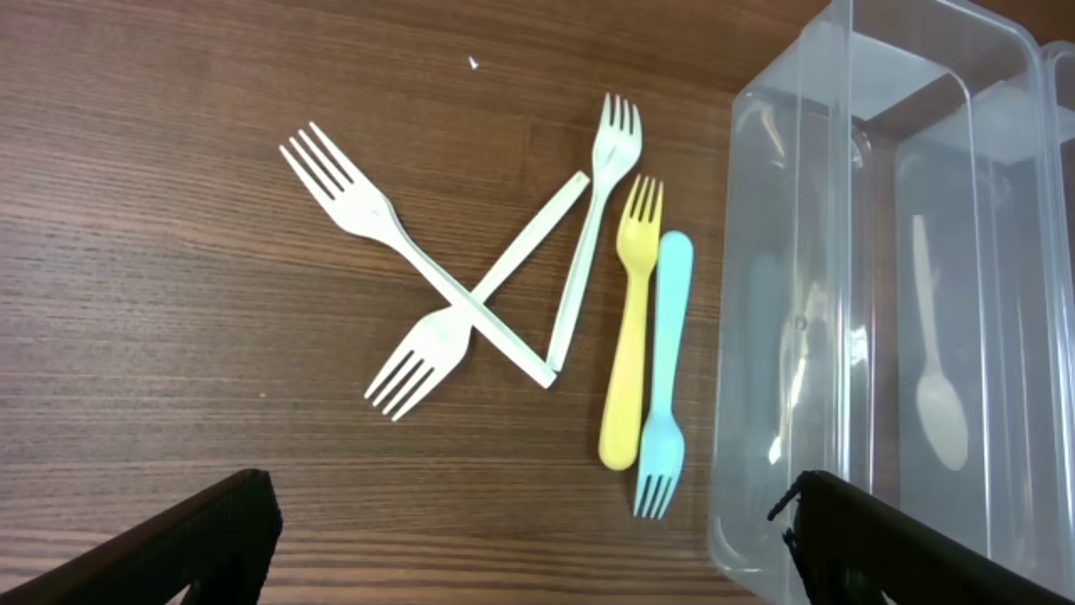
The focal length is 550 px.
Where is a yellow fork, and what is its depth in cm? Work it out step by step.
Pixel: (640, 224)
Edges: (615, 469), (644, 178)
Size in pixels = √((644 - 615)² + (469 - 178)²) = 292 px
True size ≈ 16.3 cm
Distance = focal length × true size / size in pixels = 550 × 16.3 / 292 = 30.7 cm
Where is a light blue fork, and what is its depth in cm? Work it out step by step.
Pixel: (662, 436)
Edges: (655, 518), (682, 234)
Size in pixels = √((682 - 655)² + (518 - 234)²) = 285 px
True size ≈ 15.7 cm
Distance = focal length × true size / size in pixels = 550 × 15.7 / 285 = 30.3 cm
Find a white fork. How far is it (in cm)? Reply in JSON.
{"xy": [353, 200], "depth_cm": 26.7}
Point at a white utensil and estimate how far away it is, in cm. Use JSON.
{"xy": [427, 355], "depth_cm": 25.4}
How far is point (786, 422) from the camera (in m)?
0.26
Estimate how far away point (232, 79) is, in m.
0.26
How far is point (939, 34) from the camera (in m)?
0.29
